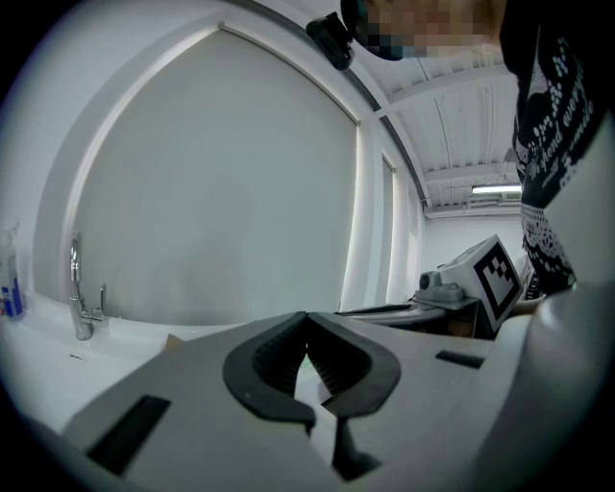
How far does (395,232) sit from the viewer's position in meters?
1.361

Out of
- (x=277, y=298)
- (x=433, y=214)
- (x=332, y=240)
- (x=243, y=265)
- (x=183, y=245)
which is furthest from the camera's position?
(x=433, y=214)

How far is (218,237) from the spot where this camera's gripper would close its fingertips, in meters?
0.521

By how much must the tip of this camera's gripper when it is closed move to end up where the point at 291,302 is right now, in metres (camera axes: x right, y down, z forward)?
(-0.085, 0.238, 0.590)

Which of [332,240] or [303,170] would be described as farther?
[332,240]

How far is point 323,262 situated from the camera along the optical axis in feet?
2.721

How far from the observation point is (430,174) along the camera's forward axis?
61.37 inches

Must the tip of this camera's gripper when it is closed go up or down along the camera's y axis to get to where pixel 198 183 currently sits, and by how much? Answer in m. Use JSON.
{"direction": "up", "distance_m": 0.282}

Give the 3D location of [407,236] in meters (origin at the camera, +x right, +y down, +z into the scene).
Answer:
(1.060, -0.083, 1.341)

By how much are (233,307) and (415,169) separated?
2.298 metres

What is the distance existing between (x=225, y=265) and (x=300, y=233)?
1.246 feet

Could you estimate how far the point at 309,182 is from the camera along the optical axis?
2.492ft

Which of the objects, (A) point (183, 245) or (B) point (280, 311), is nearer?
(A) point (183, 245)

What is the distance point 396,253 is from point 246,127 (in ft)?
5.150

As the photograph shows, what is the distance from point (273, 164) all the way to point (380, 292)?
4.339 feet

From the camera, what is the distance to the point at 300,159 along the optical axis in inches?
28.18

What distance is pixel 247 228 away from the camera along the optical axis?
0.564 meters

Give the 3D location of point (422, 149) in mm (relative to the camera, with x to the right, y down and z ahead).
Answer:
(1372, -1137, 1262)

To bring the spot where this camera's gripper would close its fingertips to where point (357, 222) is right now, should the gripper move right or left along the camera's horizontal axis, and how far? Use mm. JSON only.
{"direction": "right", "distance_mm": 324}

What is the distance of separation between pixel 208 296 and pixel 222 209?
33.9 cm

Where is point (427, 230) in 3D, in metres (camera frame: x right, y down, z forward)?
(2.075, -0.253, 2.076)

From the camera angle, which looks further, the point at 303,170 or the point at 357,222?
the point at 357,222

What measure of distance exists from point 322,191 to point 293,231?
1.030ft

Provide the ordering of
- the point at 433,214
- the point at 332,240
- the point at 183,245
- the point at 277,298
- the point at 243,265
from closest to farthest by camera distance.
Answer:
the point at 183,245, the point at 243,265, the point at 277,298, the point at 332,240, the point at 433,214

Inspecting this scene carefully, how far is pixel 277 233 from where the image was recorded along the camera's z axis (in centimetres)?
64.8

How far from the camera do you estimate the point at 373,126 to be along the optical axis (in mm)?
973

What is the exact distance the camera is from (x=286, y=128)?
65.6cm
